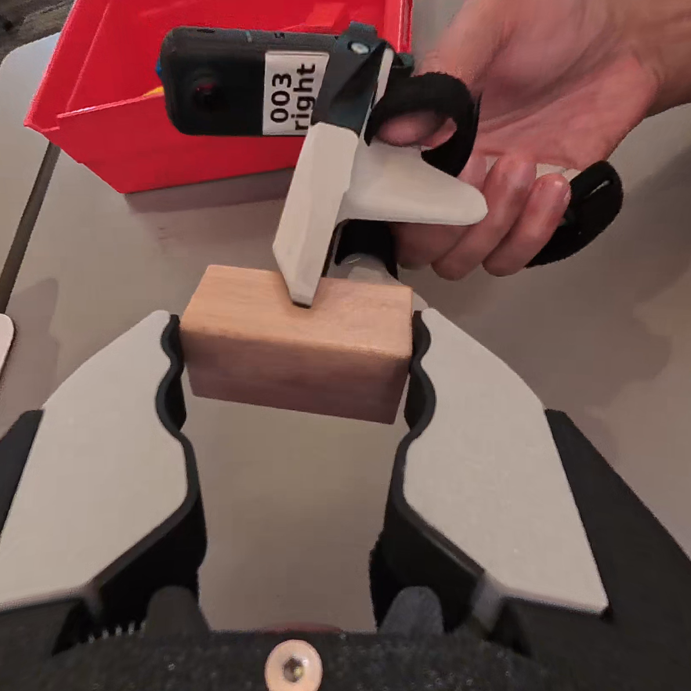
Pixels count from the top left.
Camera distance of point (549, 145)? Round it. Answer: 21 cm
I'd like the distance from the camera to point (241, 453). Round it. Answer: 31 cm
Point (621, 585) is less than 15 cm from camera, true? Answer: yes
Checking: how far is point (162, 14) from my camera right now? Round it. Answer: 47 cm
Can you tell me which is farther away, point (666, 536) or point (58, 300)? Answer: point (58, 300)
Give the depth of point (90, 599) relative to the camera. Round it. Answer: 6 cm
